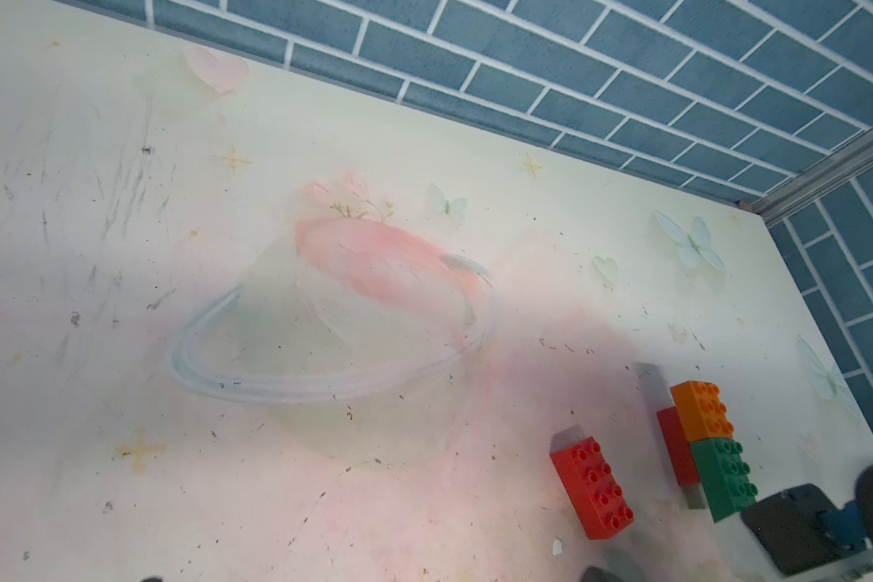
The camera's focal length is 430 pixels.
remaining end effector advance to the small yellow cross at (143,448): 124 mm.
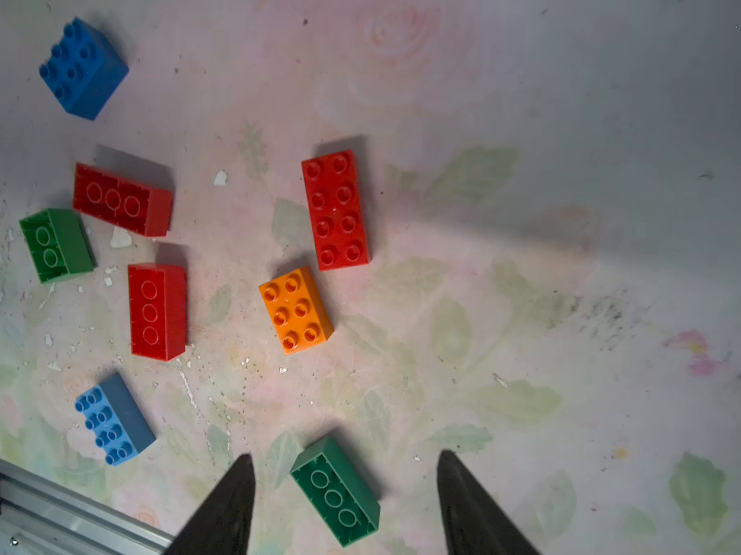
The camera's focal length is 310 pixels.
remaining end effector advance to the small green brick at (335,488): 74 mm.
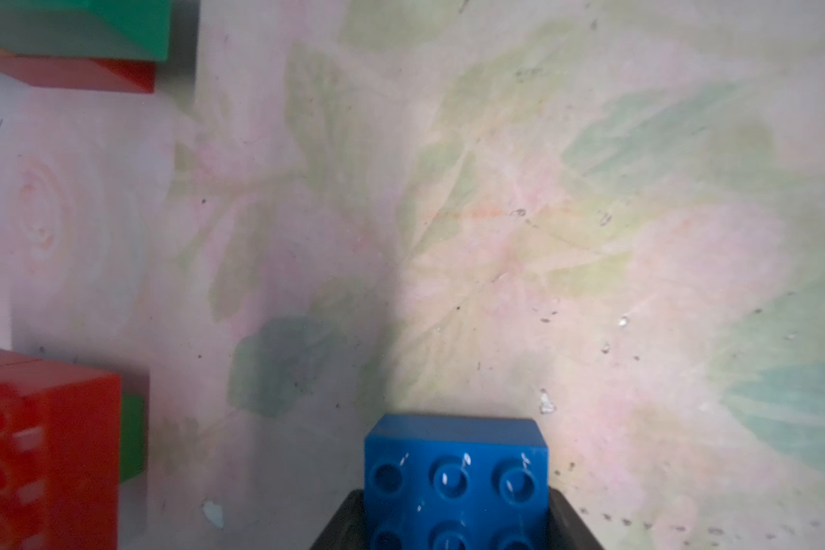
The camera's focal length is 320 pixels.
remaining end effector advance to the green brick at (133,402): 34 mm.
